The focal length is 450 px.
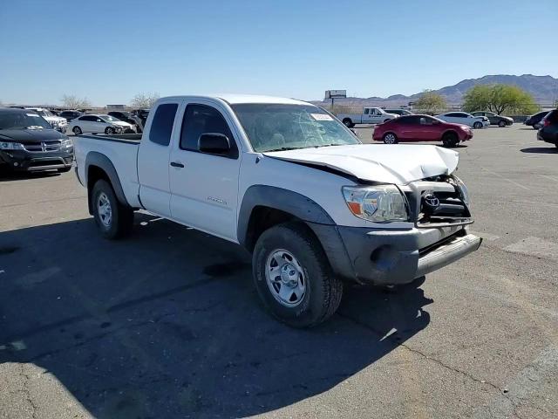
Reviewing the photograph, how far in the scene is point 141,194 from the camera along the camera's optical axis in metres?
5.60

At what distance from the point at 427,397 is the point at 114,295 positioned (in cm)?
310

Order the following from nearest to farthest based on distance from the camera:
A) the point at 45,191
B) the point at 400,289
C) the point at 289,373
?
1. the point at 289,373
2. the point at 400,289
3. the point at 45,191

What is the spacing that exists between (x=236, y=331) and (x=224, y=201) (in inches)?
50.0

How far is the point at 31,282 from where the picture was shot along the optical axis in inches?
192

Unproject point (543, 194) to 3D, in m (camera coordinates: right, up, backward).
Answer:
(5.48, 0.32, -9.24)

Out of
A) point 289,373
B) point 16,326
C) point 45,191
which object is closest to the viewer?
point 289,373

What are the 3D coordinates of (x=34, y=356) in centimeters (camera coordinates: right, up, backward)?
(-187, -112, -341)

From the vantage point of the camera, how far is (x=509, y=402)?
2.80 m

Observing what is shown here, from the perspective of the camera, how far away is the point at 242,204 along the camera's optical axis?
4.09m

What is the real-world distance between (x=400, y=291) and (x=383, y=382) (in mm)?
1612

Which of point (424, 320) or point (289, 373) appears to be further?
point (424, 320)

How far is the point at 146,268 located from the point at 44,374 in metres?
2.13

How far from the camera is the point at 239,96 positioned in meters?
4.98

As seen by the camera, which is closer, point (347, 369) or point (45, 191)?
point (347, 369)

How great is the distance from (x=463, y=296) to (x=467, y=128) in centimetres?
1988

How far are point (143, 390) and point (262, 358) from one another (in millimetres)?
876

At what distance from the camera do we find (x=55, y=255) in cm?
577

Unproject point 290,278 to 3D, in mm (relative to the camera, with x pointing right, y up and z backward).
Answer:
(101, -589, -3846)

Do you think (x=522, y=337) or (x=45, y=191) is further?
(x=45, y=191)

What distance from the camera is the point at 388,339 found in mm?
3645

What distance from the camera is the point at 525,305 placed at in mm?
4156

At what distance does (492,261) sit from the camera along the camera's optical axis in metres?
5.35
